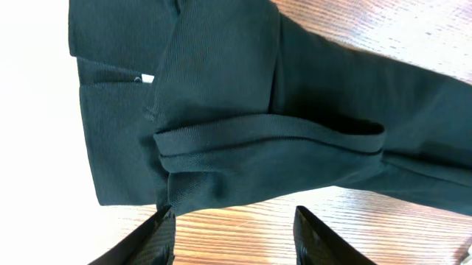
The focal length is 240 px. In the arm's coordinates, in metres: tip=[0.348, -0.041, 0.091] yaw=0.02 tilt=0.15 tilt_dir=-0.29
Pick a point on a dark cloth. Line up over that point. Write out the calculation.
Dark cloth: at (276, 113)
Spot straight below the gripper: (219, 127)
Error right in the image ~ 0.042 m
Error up in the image ~ 0.004 m
Image right, in the arm's axes = (cos(yaw), sin(yaw)) = (cos(0.02), sin(0.02)) = (1.000, 0.020)
Image up, in the arm's axes = (-sin(yaw), cos(yaw)) = (-0.020, 1.000)
Move = error right * image right + error up * image up = 0.042 * (1.000, 0.020) + 0.004 * (-0.020, 1.000) = (0.042, 0.005) m
Goal = tip + move = (0.348, -0.041) + (0.042, 0.005) = (0.390, -0.036) m
Length of the move = sqrt(0.042**2 + 0.005**2) = 0.042 m
Already lined up (within 0.02 m)? 0.042 >= 0.02, so no
